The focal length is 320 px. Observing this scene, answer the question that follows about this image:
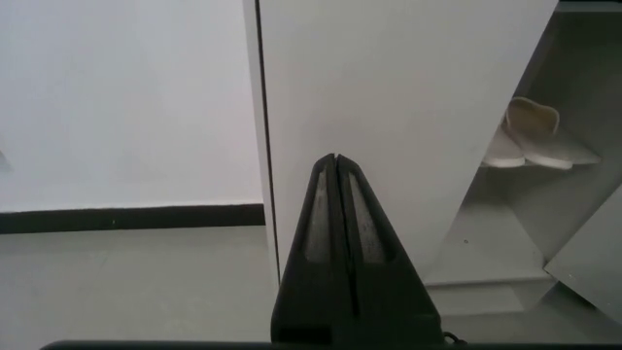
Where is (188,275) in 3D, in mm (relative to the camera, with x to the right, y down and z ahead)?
(-274, 217, 715)

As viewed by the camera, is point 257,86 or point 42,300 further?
point 42,300

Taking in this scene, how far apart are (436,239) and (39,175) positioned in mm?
815

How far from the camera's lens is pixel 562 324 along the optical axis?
654mm

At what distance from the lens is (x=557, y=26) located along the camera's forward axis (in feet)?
1.808

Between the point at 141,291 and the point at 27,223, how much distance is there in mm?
361

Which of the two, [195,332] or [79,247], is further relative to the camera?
[79,247]

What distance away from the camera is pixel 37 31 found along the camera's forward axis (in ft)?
1.678

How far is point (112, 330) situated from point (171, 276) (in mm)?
143

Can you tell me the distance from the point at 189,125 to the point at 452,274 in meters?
0.572

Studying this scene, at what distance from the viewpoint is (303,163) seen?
0.335 meters

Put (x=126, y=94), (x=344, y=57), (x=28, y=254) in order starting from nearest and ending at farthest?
(x=344, y=57) → (x=126, y=94) → (x=28, y=254)

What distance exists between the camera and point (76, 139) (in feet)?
2.103

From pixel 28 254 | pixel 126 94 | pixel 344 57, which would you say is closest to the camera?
pixel 344 57

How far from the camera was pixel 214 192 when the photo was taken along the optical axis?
29.60 inches

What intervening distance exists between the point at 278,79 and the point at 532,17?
8.46 inches

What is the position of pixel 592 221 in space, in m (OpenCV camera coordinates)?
(0.437, 0.065, 0.489)

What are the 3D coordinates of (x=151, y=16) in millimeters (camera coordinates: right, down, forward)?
(-252, -259, 504)

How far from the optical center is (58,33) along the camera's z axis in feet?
1.689

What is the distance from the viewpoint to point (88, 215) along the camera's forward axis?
767mm

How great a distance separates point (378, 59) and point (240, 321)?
22.77 inches

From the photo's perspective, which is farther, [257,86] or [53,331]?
[53,331]

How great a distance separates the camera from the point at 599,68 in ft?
1.605
